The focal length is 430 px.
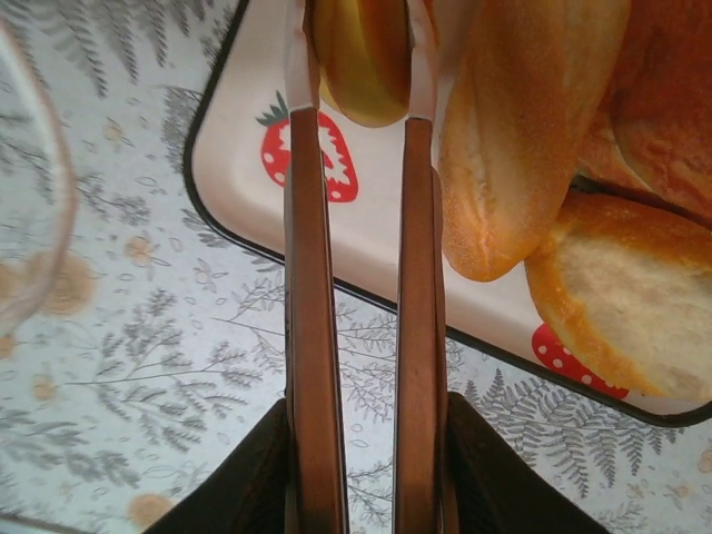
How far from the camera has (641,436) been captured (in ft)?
0.929

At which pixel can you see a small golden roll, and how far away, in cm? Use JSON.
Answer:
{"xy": [358, 76], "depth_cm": 13.0}

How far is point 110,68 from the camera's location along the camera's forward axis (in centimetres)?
23.3

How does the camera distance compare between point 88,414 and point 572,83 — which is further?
point 88,414

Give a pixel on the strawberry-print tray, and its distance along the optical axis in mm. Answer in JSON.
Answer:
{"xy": [239, 189], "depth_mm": 242}

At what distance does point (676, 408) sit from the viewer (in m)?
0.265

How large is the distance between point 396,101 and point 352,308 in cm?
14.7

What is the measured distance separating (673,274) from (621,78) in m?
0.101

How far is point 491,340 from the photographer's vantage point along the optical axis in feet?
0.853

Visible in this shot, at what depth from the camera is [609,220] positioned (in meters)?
0.214

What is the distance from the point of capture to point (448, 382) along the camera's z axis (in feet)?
0.890

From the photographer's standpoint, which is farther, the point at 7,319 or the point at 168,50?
the point at 7,319

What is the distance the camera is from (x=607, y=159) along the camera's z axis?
225mm

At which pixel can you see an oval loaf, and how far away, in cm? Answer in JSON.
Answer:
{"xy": [523, 146], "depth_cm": 19.4}

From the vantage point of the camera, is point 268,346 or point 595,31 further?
point 268,346

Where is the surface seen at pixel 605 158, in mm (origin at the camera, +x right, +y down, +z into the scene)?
(130, -59, 225)

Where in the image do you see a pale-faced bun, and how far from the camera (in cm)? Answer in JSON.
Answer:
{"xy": [623, 302], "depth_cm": 20.8}

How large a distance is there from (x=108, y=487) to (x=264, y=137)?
0.798 feet

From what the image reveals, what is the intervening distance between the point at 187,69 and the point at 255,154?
0.058m

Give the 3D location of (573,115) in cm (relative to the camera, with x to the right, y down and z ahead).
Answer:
(9.7, -7.0, 19.4)

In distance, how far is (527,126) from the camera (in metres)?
0.192
